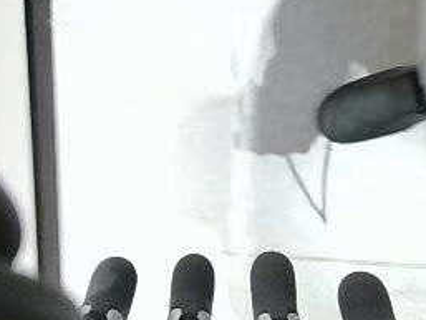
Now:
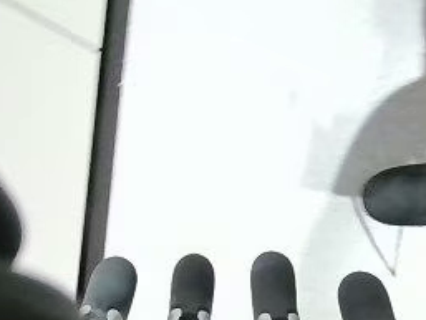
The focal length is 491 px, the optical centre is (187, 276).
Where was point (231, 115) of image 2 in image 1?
[167, 38]
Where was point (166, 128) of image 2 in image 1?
[102, 60]
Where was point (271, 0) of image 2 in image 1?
out of view
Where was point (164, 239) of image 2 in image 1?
[116, 178]
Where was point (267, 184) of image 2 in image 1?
[213, 107]
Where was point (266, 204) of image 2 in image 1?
[214, 128]
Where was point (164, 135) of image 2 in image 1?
[101, 67]
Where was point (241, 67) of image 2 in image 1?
out of view
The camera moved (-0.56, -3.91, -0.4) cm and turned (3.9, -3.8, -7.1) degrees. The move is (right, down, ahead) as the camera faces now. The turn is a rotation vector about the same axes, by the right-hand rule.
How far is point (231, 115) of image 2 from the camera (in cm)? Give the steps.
In image 1: (167, 38)
Lens distortion: small
With the camera's turn undone = (167, 38) rotated by (-3.9, 3.8, 7.1) degrees = (226, 79)
Shift in y = 79 - 115 = -36 px
Pixels from centre = 79 - 276 = -197 px
Depth = (focal length × move down - pixels from centre × move ahead) / shift = (491 × (-3.91) - (-197) × (-0.4)) / (-36) = (-1919.81 - 78.8) / (-36) = -1998.61 / (-36) = 55.5 cm
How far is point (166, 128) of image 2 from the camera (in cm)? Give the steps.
In image 1: (102, 60)
Lens distortion: small
With the camera's turn undone = (102, 60) rotated by (-3.9, 3.8, 7.1) degrees = (161, 94)
Shift in y = 94 - 128 = -34 px
Pixels from centre = 94 - 276 = -182 px
Depth = (focal length × move down - pixels from centre × move ahead) / shift = (491 × (-3.91) - (-182) × (-0.4)) / (-34) = (-1919.81 - 72.8) / (-34) = -1992.61 / (-34) = 58.6 cm
